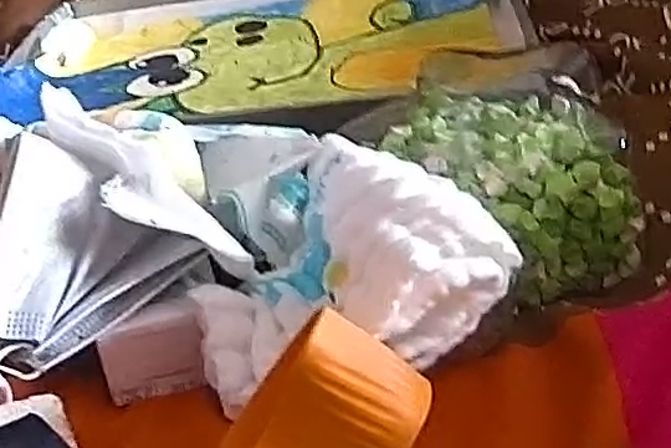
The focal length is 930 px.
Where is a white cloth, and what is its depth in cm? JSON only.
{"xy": [395, 248], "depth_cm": 29.4}
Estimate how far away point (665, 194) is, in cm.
39.4
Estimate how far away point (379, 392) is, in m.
0.254
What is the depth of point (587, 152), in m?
0.367
